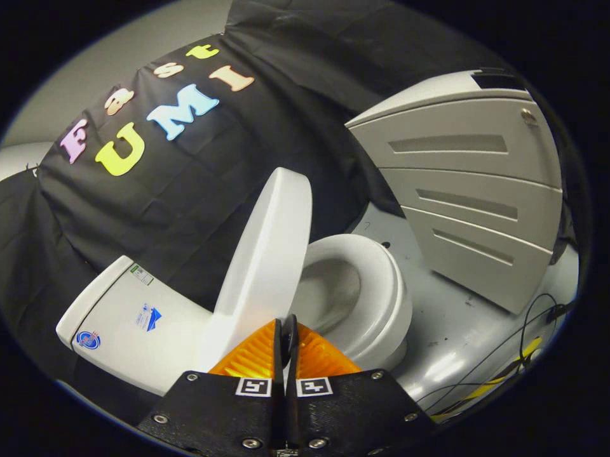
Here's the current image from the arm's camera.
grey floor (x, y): 447,324
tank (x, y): 129,324
